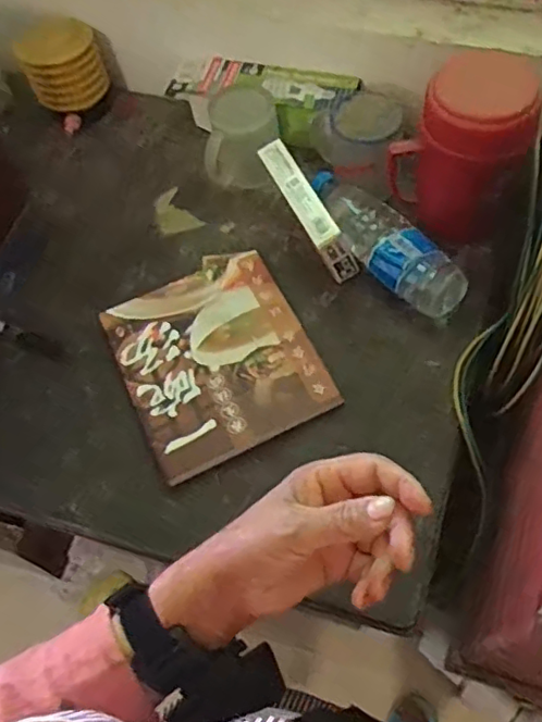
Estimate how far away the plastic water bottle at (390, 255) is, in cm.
69.7
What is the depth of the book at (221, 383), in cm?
66.1
